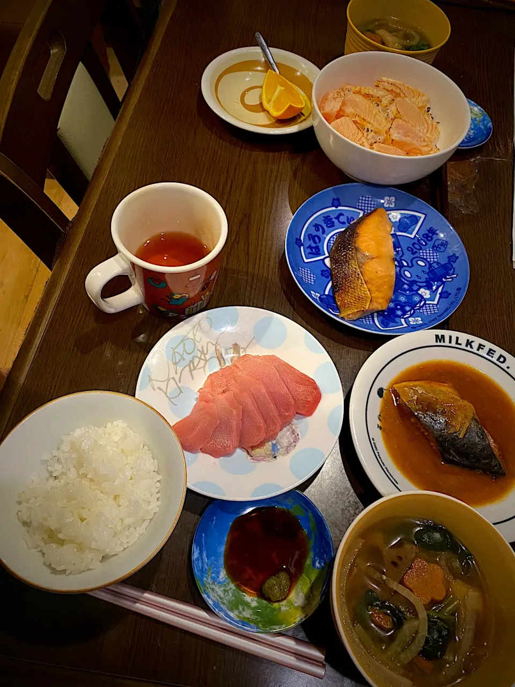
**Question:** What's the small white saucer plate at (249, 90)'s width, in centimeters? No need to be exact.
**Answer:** 12 cm

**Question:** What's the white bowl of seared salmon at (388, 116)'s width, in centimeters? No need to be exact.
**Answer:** 16 cm

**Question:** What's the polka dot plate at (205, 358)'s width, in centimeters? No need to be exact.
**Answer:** 16 cm

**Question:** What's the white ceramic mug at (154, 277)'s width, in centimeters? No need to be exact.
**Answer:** 10 cm

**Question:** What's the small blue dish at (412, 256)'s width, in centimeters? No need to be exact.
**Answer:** 18 cm

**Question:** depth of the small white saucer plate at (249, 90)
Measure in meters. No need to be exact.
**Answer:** 0.64 m

